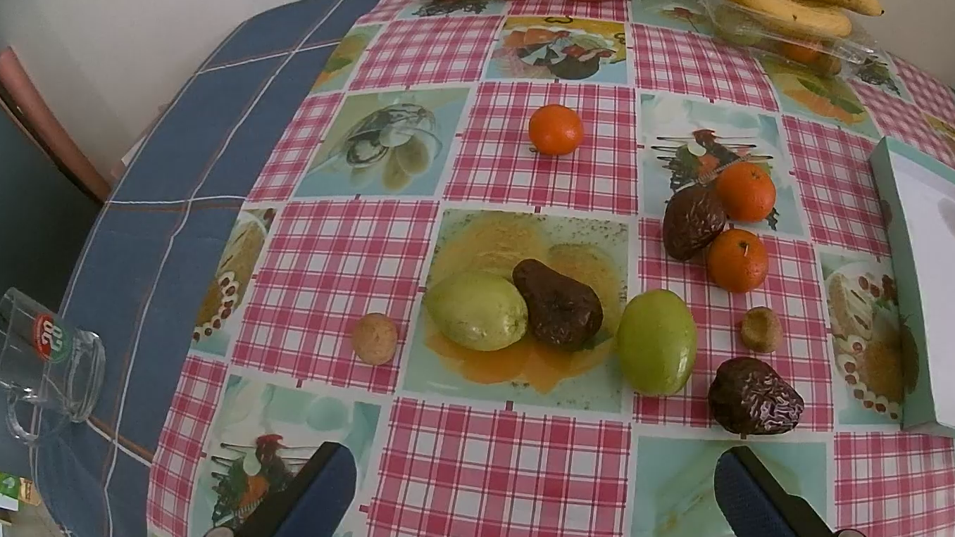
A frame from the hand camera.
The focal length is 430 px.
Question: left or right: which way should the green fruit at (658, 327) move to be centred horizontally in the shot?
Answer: Left

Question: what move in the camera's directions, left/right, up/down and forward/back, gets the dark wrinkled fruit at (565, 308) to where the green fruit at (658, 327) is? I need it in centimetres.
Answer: Right: 4.1 cm, down: 0.9 cm, back: 1.2 cm

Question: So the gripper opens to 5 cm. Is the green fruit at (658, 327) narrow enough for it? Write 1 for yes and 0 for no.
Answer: 1

